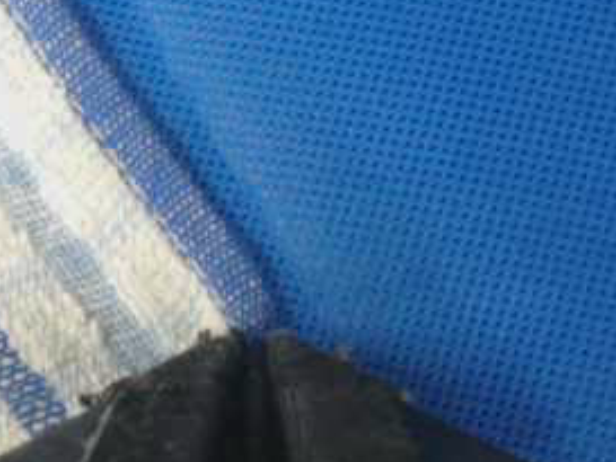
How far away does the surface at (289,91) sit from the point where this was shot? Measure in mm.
Its depth is about 166 mm.
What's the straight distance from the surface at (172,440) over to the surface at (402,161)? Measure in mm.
Somewhere around 61 mm.
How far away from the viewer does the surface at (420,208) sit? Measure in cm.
Approximately 16.3 cm.
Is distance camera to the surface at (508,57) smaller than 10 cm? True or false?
false
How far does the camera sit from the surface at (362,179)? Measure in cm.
About 16.4 cm from the camera.
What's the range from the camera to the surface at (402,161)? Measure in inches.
The depth is 6.5 in.
